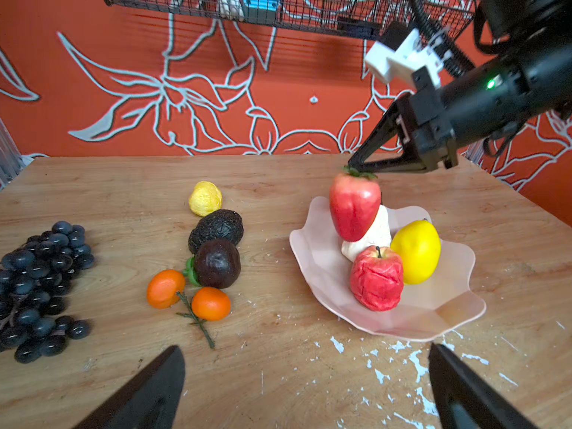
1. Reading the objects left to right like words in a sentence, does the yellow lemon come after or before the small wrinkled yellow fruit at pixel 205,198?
after
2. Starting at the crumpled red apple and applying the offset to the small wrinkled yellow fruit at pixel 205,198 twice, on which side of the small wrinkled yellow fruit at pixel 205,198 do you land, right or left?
left
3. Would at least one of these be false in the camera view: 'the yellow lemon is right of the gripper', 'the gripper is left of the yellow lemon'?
no
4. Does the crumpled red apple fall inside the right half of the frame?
yes
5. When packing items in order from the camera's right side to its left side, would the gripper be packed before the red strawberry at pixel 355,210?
no
